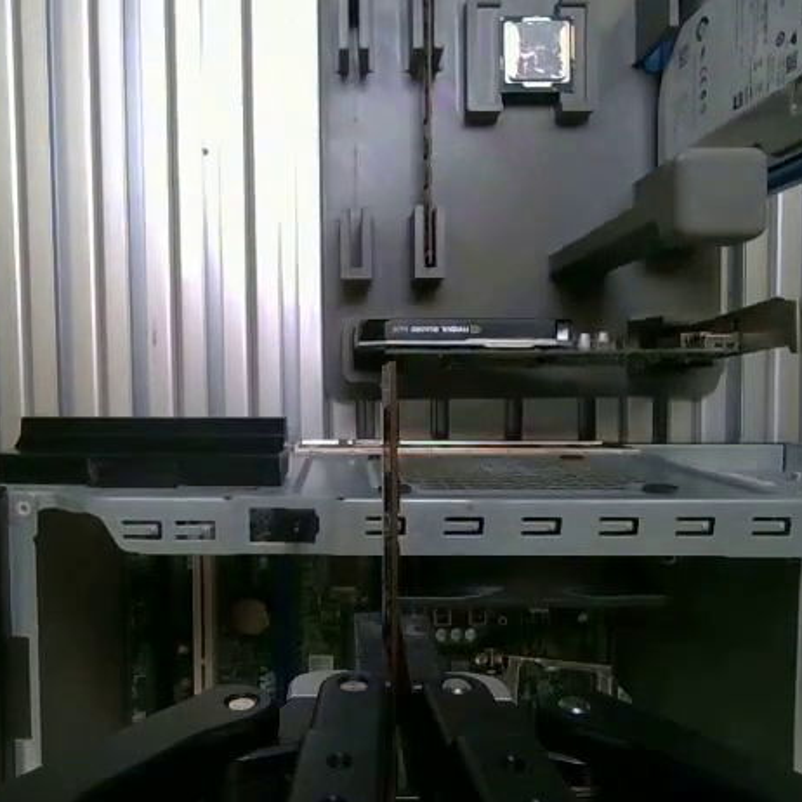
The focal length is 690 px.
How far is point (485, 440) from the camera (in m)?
0.36
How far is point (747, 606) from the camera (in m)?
0.24
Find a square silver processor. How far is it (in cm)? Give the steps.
Position in the image: (535, 42)
Opposite edges: (502, 53), (571, 53)
Apparent span = 571 - 502 = 69 px
Physical span ~ 3.4 cm
Depth = focal length * physical span / apparent span = 690 * 3.4 / 69 = 34.0 cm
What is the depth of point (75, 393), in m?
0.36
